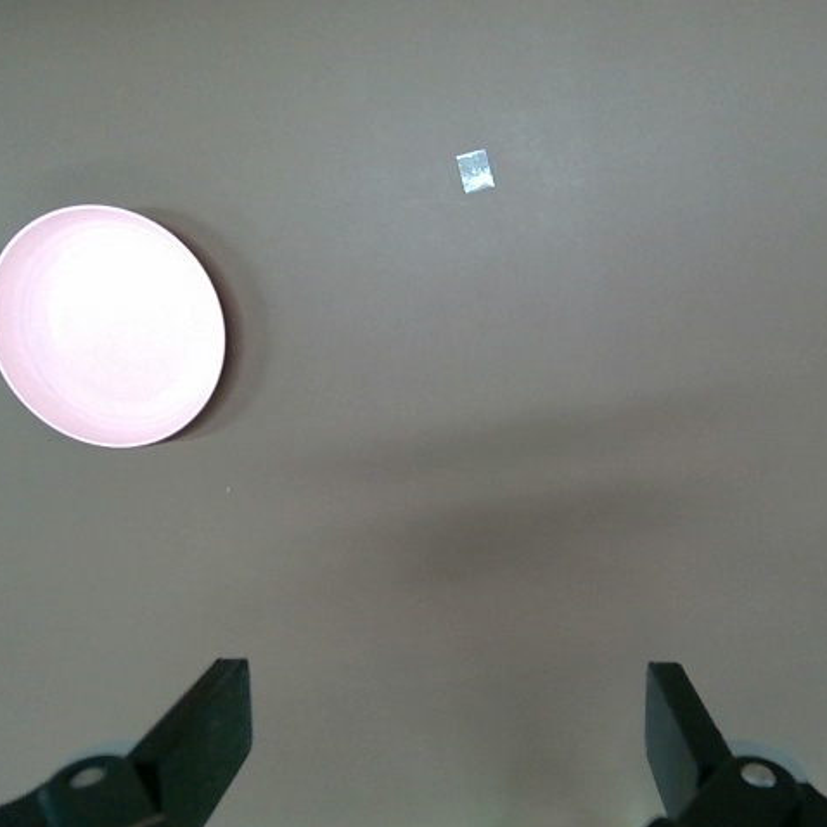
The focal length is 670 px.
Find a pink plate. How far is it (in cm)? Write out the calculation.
Pixel: (104, 312)
Opposite edges: (16, 236), (194, 415)
Size in the image = √((194 − 16)² + (415 − 236)²) = 252 px
Real size ≈ 19.6 cm
Depth = focal length × real size ÷ size in the image = 670 × 19.6 ÷ 252 = 52.1 cm
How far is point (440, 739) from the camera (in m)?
0.642
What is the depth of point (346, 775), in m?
0.653
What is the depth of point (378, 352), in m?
0.566
